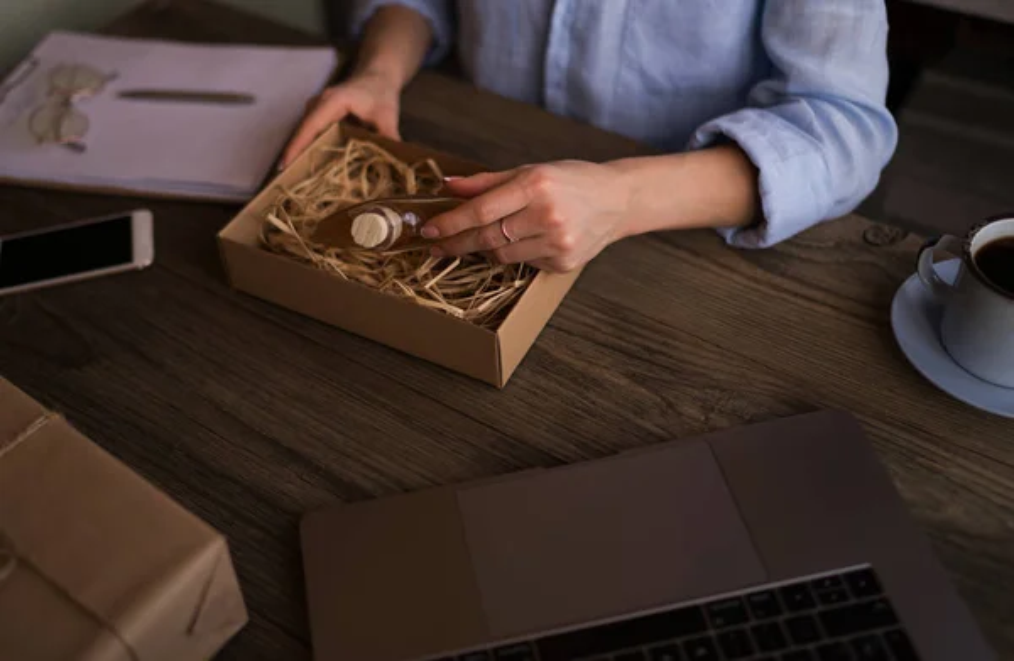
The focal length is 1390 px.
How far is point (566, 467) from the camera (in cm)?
90.3
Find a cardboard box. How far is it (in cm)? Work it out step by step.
Pixel: (381, 305)
Edge pixels: (228, 223), (533, 342)
Size in the image = √((533 - 228)² + (342 - 223)²) = 327 px
True size ≈ 22.6 cm
Distance from the camera = focal length · true size / size in the image = 1390 · 22.6 / 327 = 96.1 cm
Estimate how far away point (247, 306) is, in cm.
101.4
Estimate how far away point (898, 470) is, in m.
0.907
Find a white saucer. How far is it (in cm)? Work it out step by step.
Pixel: (933, 354)
Edge pixels: (899, 288), (1004, 416)
Size in the image = √((1004 - 899)² + (416 - 288)²) = 166 px
True size ≈ 11.5 cm
Distance from the camera = focal length · true size / size in the image = 1390 · 11.5 / 166 = 96.3 cm
